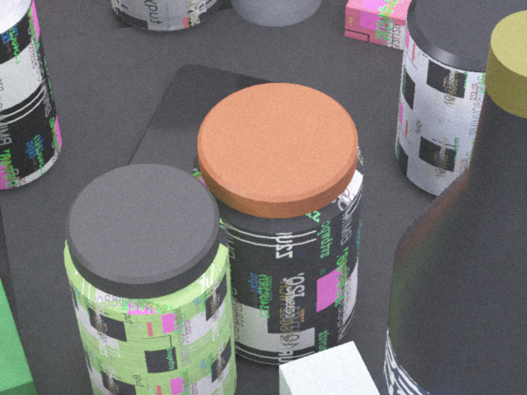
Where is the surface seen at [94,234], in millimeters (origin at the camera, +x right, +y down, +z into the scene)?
(-72, 16, 571)

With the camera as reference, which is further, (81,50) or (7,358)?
(81,50)

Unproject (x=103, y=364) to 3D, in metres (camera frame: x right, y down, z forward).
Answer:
(-0.073, 0.076, 0.614)

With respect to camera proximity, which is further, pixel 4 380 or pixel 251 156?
pixel 4 380

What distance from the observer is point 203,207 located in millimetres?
579

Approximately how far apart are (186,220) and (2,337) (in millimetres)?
148

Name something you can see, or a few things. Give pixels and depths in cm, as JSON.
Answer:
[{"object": "jar", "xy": [151, 283], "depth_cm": 55.8}]

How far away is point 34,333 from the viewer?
0.70m

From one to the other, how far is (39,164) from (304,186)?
22.3 centimetres

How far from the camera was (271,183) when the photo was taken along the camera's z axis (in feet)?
1.94

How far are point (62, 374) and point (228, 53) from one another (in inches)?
9.63

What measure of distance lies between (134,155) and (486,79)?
1.256ft

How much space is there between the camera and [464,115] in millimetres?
696

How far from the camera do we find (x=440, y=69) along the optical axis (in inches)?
26.72

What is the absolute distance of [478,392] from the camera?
1.596 feet

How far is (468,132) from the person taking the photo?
705 mm

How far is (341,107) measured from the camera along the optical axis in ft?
2.03

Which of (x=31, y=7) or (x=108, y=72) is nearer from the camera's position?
(x=31, y=7)
